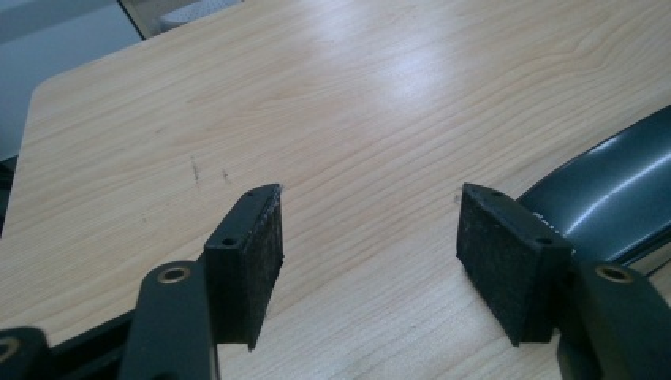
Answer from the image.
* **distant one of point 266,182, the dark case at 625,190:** Point 266,182
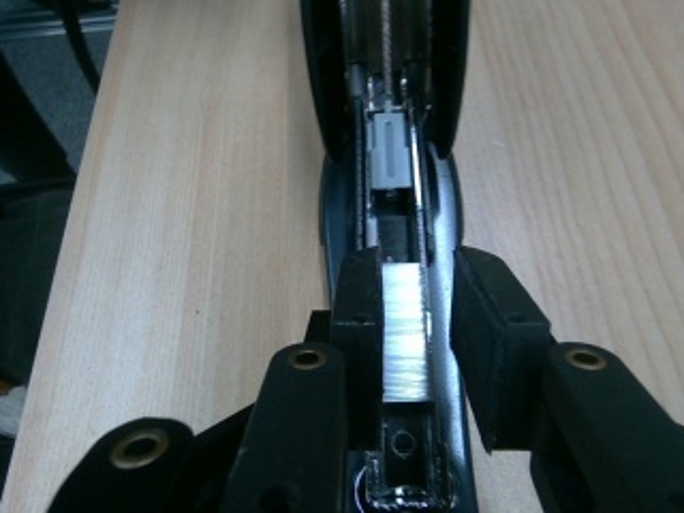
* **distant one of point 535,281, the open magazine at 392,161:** Point 535,281
